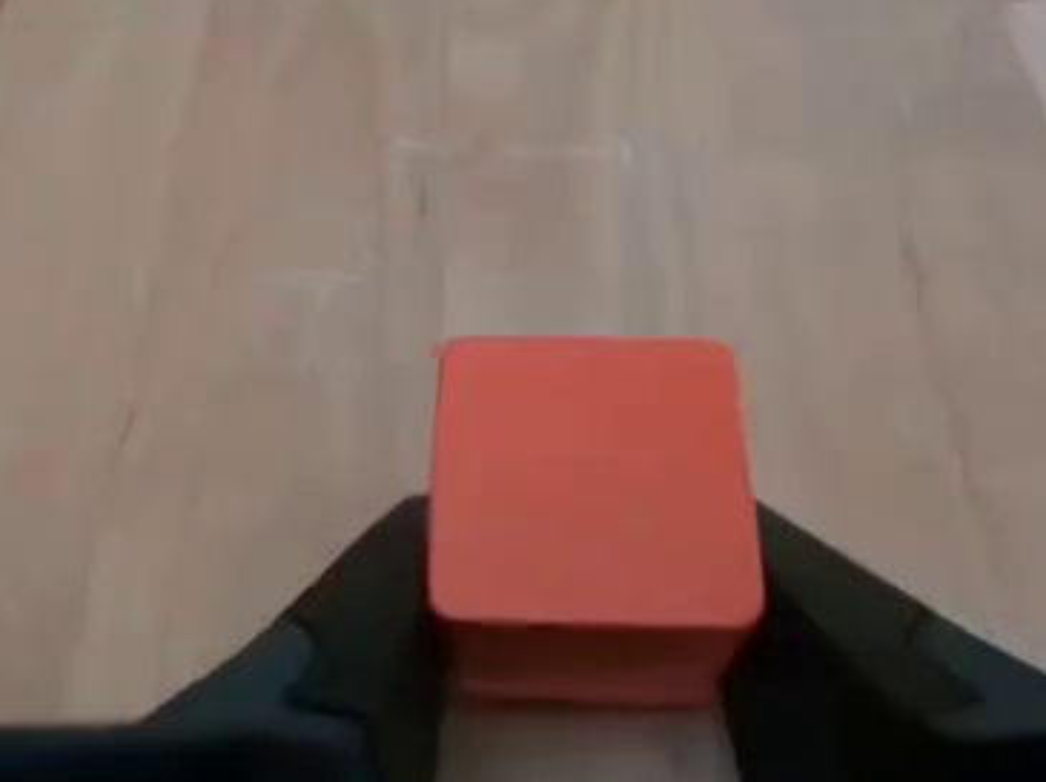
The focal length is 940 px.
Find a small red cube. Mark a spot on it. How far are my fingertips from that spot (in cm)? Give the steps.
Where the fingertips would meet: pixel (575, 533), depth ≈ 10.9 cm
Small red cube: pixel (600, 514), depth ≈ 8.3 cm
Forward = object depth − fingertip depth = 8.3 − 10.9 = -2.6 cm
Right of the fingertips ≈ 0.0 cm
Down from the fingertips ≈ -0.6 cm
Distance = √(forward² + right² + down²) = √((-2.6)² + 0.0² + (-0.6)²) = 2.7 cm
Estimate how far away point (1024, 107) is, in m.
0.132
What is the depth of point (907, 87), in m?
0.136
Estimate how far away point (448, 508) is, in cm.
8.3
